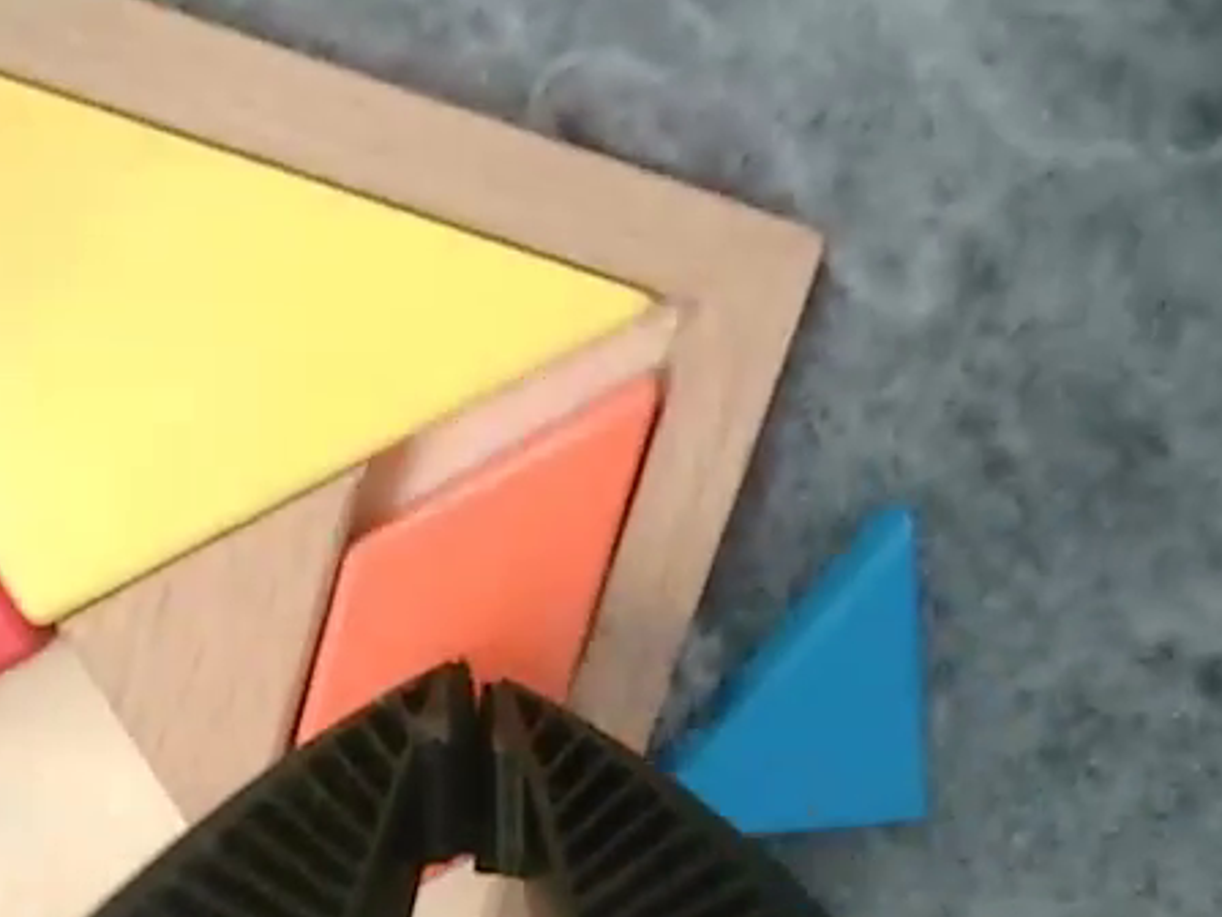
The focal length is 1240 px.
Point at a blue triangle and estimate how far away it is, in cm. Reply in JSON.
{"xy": [808, 749], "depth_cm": 12.9}
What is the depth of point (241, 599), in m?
0.122
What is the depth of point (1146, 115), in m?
0.124
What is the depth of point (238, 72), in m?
0.113
